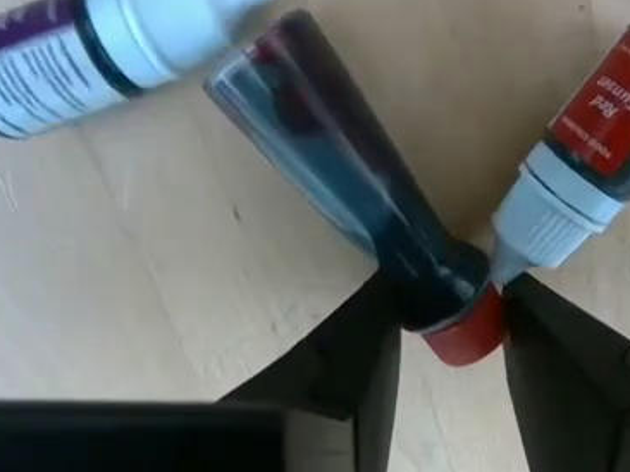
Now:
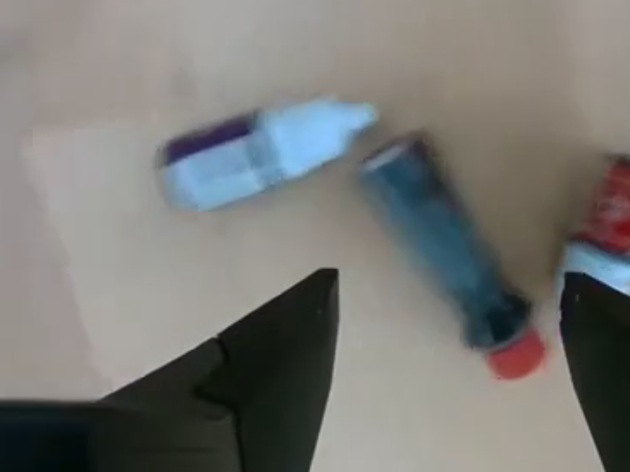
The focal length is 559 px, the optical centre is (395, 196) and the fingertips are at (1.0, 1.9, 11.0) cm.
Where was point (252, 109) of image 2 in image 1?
out of view
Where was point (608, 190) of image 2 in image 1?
[605, 75]
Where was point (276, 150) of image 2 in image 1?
[111, 40]
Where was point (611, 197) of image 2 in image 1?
[608, 87]
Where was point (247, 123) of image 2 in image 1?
[70, 3]
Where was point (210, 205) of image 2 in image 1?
[35, 126]
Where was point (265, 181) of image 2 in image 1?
[107, 89]
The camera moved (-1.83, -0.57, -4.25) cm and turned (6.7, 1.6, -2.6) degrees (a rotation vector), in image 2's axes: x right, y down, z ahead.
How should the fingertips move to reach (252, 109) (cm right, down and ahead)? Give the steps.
Match in image 1: out of view, so can't triangulate
Estimated depth ≈ 14.4 cm
Right of the camera = (x - centre x) × depth / focal length = (252 - 395) × 14.4 / 559 = -3.7 cm
Down from the camera = (y - centre y) × depth / focal length = (109 - 196) × 14.4 / 559 = -2.2 cm
Offset = (right, down, depth) - fingertips = (-3.7, -2.2, 14.4) - (1.0, 1.9, 11.0) = (-4.7, -4.1, 3.4) cm
If I closed now, would that point be between the fingertips? no
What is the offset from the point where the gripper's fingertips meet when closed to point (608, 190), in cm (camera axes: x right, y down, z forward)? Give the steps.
Match in image 1: (605, 75)
Lens distortion: small
With the camera's turn undone = (605, 75) rotated by (-6.7, -1.6, 2.6) degrees = (588, 152)
Parallax in y = 152 - 190 = -38 px
Pixels from centre = 152 - 196 = -44 px
Depth = (focal length × move down - pixels from centre × move ahead) / parallax = (559 × (-0.57) - (-44) × (-4.25)) / (-38) = (-318.63 - 187) / (-38) = -505.63 / (-38) = 13.3 cm
Right of the camera = (x - centre x) × depth / focal length = (608 - 395) × 13.3 / 559 = 5.1 cm
Down from the camera = (y - centre y) × depth / focal length = (190 - 196) × 13.3 / 559 = -0.1 cm
Offset = (right, down, depth) - fingertips = (5.1, -0.1, 13.3) - (1.0, 1.9, 11.0) = (4.1, -2.0, 2.3) cm
If I closed now, would that point be between the fingertips? no
